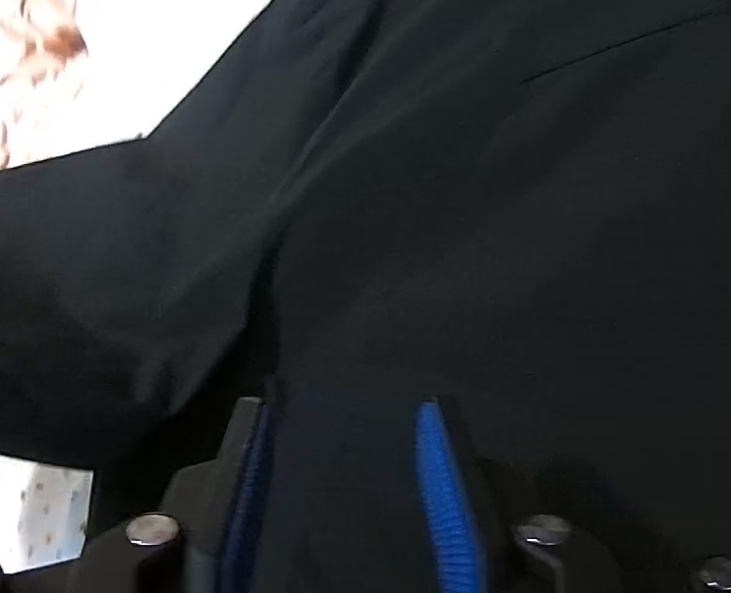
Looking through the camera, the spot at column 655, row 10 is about 18 cm away.
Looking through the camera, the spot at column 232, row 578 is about 8 cm away.
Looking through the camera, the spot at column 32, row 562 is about 27 cm away.
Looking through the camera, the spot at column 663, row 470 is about 13 cm away.
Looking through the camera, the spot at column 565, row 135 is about 18 cm away.
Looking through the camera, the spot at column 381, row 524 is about 16 cm away.
